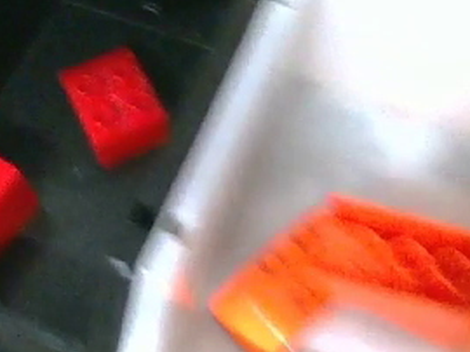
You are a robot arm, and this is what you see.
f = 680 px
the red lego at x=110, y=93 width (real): 1.2 in
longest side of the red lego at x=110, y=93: 1.8 in
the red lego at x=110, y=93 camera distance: 11.0 in
